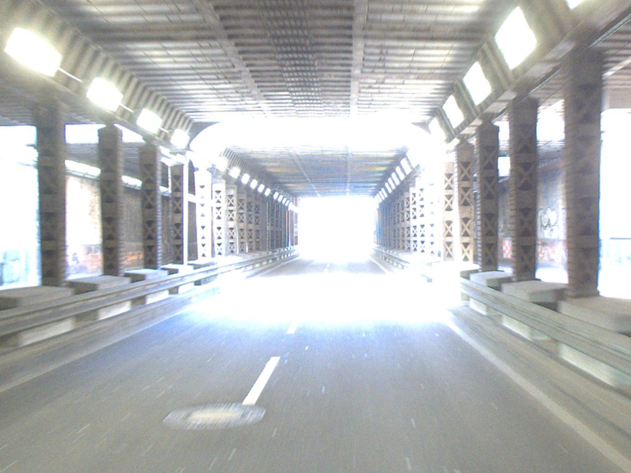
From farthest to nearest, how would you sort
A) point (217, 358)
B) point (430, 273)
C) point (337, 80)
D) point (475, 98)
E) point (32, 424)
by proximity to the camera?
point (430, 273), point (337, 80), point (475, 98), point (217, 358), point (32, 424)

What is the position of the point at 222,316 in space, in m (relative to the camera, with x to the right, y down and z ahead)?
(-1.96, 1.62, 17.55)

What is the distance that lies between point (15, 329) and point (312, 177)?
35.6 metres

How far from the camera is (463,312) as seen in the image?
15261mm

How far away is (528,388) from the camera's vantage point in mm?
8602

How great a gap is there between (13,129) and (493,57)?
15.4 meters

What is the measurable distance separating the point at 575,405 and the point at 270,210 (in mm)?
43995

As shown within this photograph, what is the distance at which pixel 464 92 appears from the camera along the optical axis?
17628 millimetres

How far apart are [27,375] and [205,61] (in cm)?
766

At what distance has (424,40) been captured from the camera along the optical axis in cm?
1409

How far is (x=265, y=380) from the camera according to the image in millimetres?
9103

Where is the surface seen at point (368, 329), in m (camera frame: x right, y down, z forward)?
(0.91, 1.55, 14.29)

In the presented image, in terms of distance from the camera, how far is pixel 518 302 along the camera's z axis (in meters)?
11.5

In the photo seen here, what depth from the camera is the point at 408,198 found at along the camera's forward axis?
38.6m

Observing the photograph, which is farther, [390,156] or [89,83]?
[390,156]

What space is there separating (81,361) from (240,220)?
2746cm

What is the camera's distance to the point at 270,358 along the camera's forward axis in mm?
11014

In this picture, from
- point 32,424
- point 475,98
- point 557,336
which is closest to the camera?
point 32,424

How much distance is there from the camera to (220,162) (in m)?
29.5

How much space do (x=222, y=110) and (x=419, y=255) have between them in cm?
1244

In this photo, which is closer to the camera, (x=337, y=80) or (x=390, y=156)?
(x=337, y=80)

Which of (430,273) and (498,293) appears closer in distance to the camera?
(498,293)

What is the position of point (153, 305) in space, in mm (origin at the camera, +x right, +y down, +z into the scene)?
(-3513, 1427, 18148)
